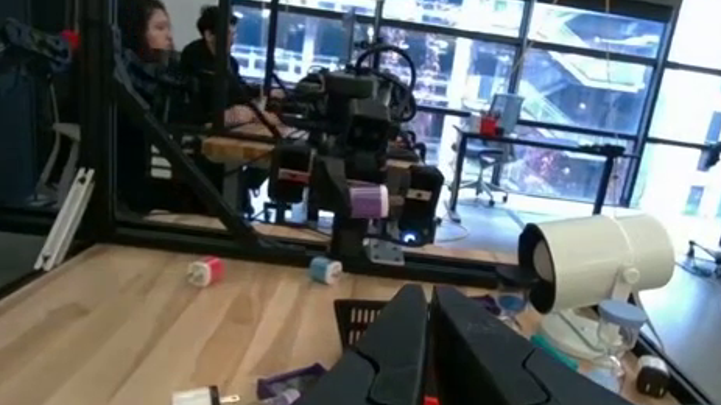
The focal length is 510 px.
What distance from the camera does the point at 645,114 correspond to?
155.58 inches

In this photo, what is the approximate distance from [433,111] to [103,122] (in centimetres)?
360.4

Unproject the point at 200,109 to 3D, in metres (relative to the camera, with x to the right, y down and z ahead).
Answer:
(-0.567, -0.327, 1.852)

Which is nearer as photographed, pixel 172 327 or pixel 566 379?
pixel 566 379

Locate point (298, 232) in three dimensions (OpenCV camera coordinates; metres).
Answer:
(-0.100, 0.050, 0.835)

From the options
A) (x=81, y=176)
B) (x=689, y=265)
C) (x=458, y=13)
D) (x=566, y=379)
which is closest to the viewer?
(x=566, y=379)

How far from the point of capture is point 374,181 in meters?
0.553

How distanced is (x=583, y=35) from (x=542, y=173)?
3.667 ft

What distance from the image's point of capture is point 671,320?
2.675 m

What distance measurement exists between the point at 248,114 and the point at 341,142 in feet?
4.425

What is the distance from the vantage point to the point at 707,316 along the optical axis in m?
2.779

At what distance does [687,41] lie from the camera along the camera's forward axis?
12.542ft

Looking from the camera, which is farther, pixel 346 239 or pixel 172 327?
pixel 346 239

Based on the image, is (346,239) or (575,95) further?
(575,95)

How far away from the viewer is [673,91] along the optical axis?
389.3 cm

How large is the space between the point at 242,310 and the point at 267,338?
0.072 metres

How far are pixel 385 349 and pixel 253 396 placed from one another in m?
0.408

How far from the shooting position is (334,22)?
12.404 ft

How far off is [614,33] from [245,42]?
2.806 m

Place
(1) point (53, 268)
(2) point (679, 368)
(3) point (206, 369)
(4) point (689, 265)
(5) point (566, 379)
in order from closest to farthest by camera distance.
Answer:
(5) point (566, 379), (3) point (206, 369), (2) point (679, 368), (1) point (53, 268), (4) point (689, 265)

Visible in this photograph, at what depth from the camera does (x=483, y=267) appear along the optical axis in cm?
78.2

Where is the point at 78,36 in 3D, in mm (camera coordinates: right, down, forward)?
(-364, -214, 684)

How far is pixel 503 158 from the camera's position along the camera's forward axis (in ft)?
13.424
